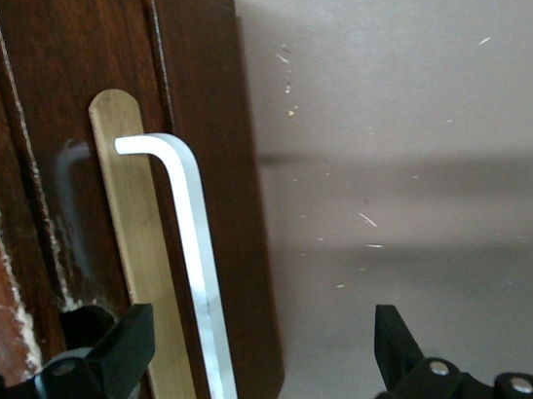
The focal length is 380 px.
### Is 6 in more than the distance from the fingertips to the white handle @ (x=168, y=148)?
yes

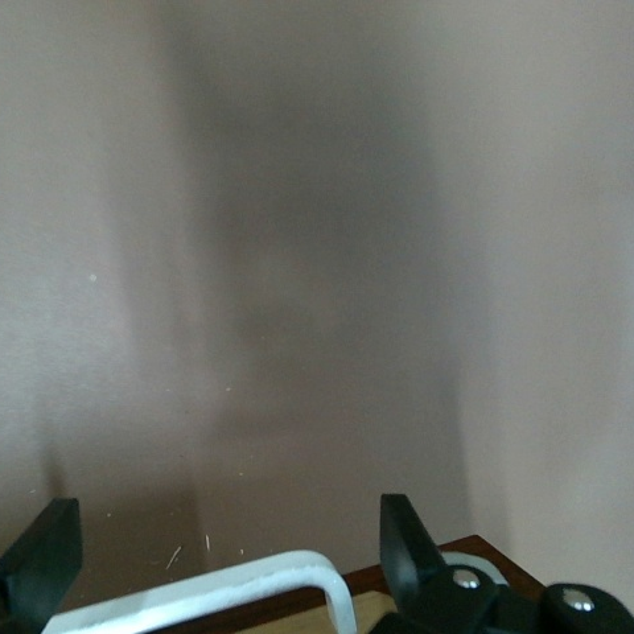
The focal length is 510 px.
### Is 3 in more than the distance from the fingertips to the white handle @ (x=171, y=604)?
yes

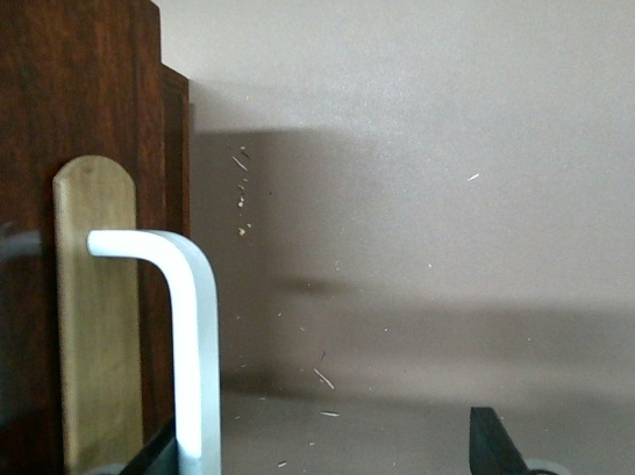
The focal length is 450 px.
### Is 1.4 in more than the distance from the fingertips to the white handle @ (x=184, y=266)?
no

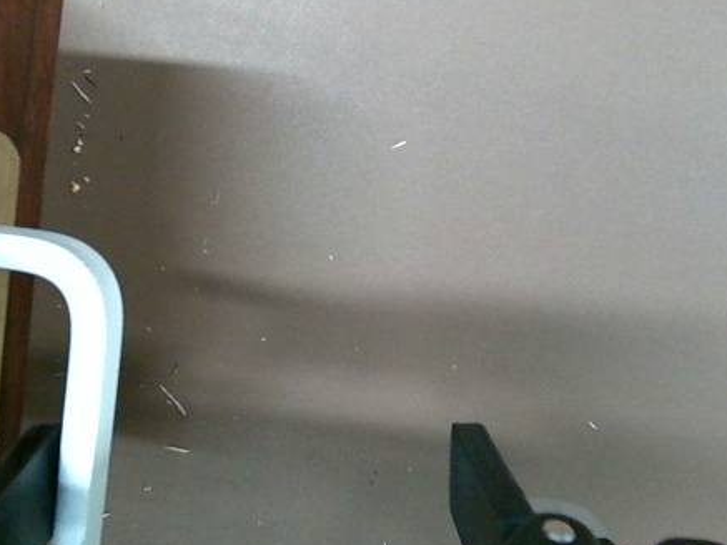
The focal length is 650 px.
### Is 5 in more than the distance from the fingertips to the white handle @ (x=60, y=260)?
yes

